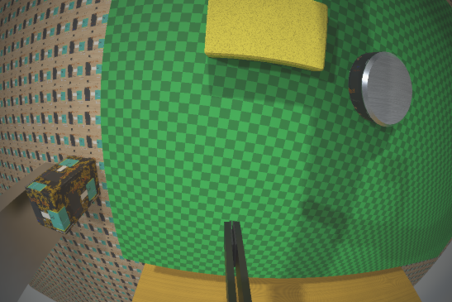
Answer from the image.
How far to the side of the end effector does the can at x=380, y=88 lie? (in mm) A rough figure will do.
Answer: right by 156
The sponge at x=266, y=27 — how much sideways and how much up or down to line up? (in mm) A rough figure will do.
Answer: right by 34, up by 158
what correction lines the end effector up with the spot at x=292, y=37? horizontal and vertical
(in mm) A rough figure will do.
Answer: right by 58, up by 152
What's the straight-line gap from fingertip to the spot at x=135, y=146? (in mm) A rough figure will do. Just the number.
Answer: 151
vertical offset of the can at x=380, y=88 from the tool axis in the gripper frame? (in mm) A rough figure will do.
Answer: up by 120
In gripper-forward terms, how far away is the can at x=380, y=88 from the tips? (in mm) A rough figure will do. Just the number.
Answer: 52
